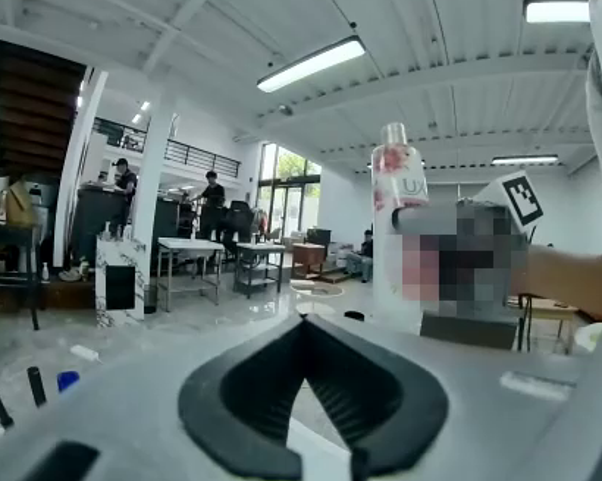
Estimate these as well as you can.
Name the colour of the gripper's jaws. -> Black
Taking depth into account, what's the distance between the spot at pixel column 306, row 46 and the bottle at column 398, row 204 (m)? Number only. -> 2.36
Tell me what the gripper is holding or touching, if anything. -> The gripper doesn't appear to be holding anything.
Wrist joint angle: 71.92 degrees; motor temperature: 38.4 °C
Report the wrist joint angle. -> 71.92 degrees
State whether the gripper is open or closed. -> The gripper's fingers meet at their tips, so it looks closed.
